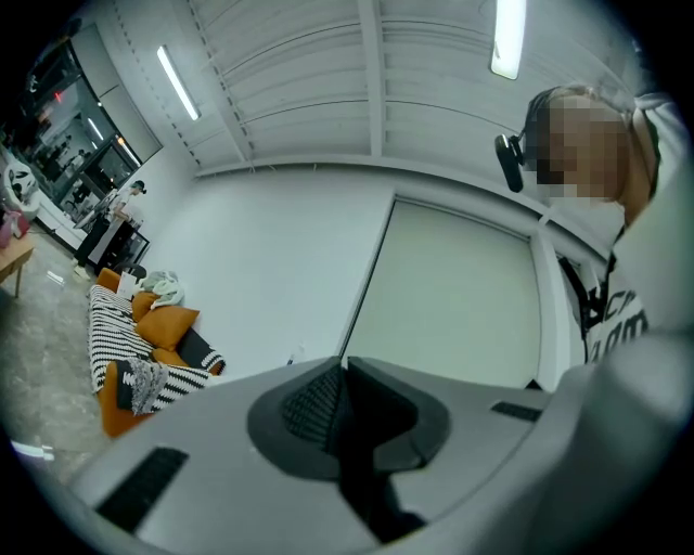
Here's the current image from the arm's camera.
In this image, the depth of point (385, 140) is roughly 1321 millimeters.
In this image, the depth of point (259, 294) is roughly 1051 millimeters.
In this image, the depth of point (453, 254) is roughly 1211 millimeters.
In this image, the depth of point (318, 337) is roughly 881 millimeters.
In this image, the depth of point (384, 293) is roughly 1140 millimeters.
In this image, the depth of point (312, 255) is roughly 1143 millimeters.
